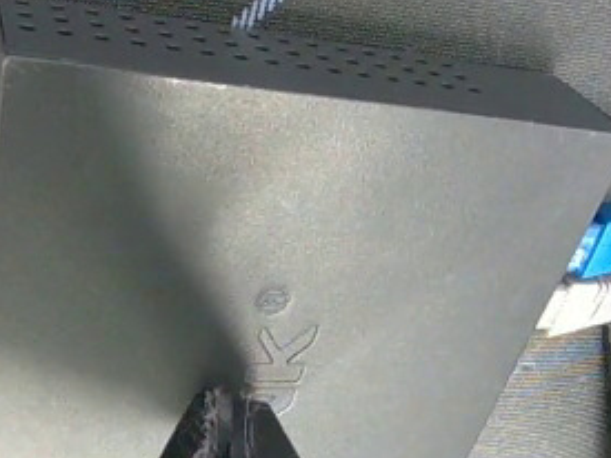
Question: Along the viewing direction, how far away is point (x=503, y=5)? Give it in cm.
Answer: 15.5 cm

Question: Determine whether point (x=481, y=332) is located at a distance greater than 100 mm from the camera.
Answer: yes

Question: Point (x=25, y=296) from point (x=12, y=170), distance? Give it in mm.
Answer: 21 mm

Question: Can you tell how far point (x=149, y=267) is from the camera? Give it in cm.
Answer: 12.9 cm

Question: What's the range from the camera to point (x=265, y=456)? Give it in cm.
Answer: 11.1 cm

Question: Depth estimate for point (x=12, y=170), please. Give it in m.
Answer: 0.115 m

